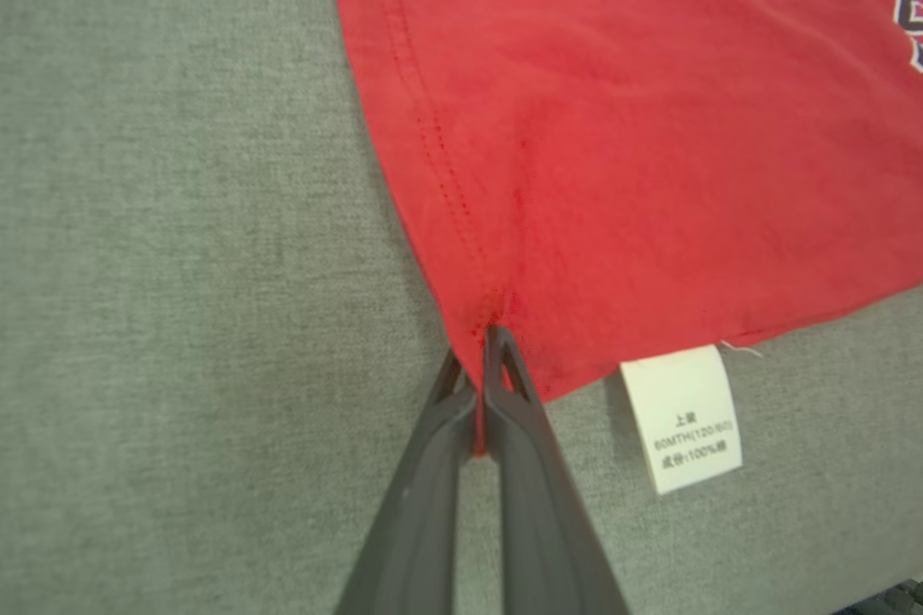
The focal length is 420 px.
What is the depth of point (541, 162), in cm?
11.0
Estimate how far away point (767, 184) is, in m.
0.125
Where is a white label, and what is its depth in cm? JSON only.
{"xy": [677, 383], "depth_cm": 10.1}
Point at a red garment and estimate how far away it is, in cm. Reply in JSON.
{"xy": [688, 172], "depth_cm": 12.0}
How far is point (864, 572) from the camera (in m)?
0.127
